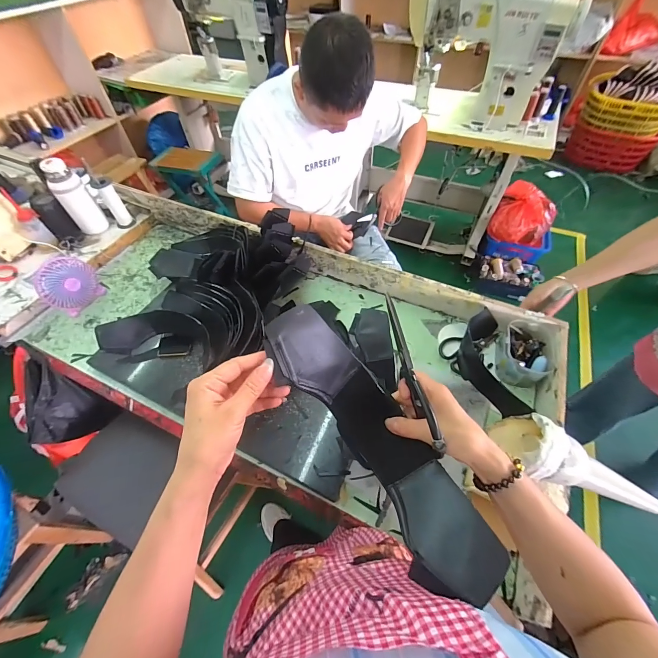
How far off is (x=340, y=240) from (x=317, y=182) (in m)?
0.203

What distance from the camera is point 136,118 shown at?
7.140 feet

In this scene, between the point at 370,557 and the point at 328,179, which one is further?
the point at 328,179

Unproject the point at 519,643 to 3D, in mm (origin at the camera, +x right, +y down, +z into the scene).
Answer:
(127, 210, 209)

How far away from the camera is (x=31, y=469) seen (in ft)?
5.475

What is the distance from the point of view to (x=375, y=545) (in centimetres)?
46.0

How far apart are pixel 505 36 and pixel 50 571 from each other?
2474mm

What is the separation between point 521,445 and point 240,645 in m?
0.453

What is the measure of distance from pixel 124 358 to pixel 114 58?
2367mm

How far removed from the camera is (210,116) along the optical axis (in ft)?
7.071

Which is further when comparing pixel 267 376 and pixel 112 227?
pixel 112 227

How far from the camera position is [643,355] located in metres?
0.915

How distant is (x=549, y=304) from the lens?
70.9cm

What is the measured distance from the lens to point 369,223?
1114mm

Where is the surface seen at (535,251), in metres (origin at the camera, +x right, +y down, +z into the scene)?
(1.093, -0.413, 1.660)

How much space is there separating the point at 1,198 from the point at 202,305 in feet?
2.193

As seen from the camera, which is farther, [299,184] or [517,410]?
[299,184]

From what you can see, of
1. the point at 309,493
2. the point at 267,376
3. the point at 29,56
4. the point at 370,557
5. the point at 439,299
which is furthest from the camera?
the point at 29,56

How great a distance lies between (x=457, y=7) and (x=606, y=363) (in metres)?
1.580

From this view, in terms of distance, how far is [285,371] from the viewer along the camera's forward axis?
32.6 centimetres

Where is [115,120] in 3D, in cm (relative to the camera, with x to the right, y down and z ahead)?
(-130.1, -127.3, 191.0)

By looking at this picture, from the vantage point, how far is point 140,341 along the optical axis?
72.7 cm

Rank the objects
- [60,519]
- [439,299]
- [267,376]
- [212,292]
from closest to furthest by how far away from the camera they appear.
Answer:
[267,376], [212,292], [439,299], [60,519]
